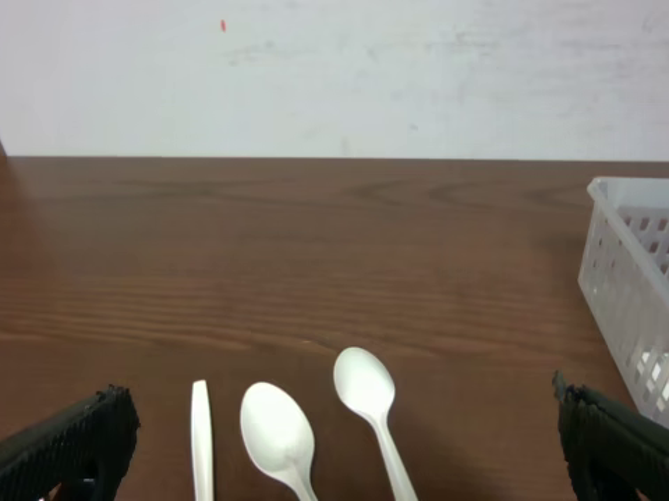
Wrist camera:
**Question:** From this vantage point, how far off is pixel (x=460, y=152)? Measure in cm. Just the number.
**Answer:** 59.2

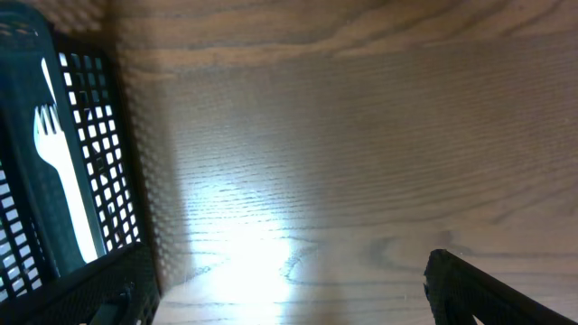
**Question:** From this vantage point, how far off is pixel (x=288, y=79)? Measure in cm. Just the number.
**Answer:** 25.6

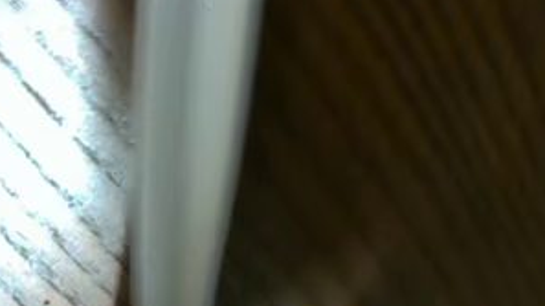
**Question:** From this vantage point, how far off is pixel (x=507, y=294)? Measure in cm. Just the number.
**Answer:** 8.9

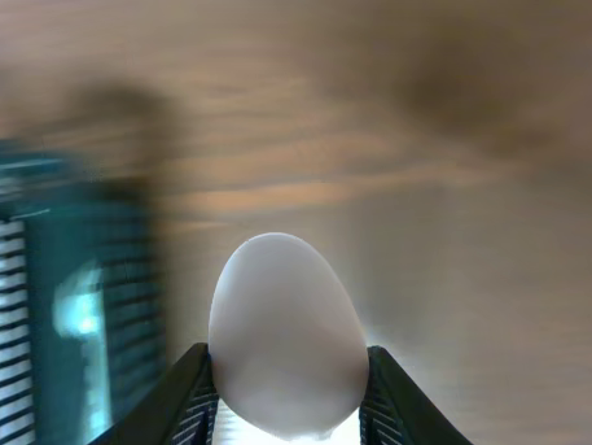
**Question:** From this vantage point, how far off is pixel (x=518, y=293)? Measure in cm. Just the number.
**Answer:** 24.3

